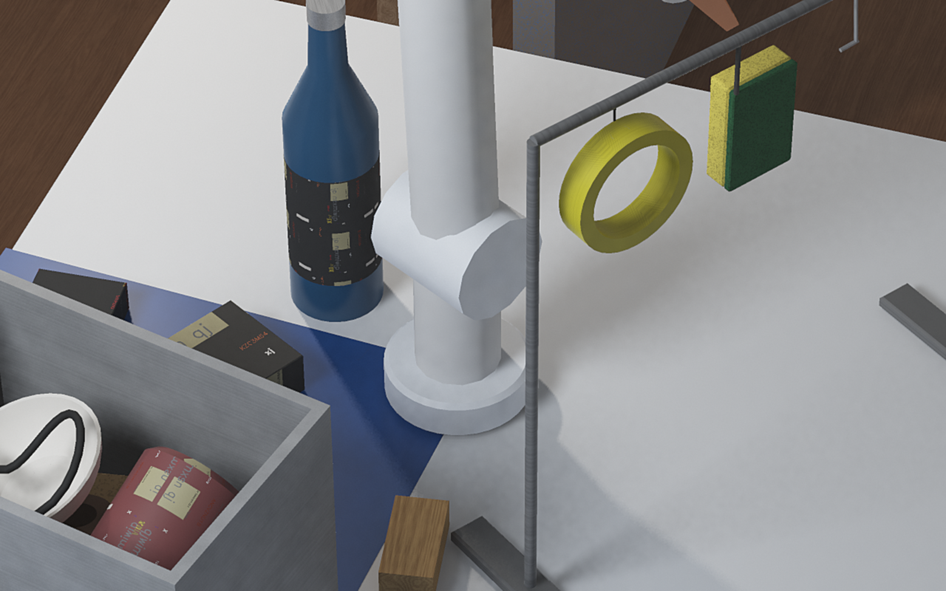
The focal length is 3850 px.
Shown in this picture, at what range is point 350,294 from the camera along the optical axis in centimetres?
310.2

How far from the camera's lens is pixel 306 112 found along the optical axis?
2989 mm

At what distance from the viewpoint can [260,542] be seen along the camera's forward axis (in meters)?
2.710

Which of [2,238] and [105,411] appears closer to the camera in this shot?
[105,411]

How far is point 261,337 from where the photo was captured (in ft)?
10.007

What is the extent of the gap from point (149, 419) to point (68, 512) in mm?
129

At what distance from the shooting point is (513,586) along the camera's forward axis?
2.889m

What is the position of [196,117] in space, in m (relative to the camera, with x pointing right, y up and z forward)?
(-0.237, 0.153, 3.308)

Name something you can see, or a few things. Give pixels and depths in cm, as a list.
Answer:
- bottle (332, 177): 301.4 cm

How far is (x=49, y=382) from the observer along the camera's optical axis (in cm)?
287.9

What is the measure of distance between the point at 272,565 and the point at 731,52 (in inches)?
86.05

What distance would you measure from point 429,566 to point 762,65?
1.522 ft

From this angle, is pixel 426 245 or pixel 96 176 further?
pixel 96 176

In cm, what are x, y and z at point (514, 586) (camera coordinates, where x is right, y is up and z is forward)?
(3.1, -21.8, 288.9)

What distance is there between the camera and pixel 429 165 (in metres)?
2.861

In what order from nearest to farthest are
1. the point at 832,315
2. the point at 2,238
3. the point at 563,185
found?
the point at 563,185
the point at 832,315
the point at 2,238

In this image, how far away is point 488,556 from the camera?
9.553 ft

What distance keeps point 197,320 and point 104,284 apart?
0.095 m
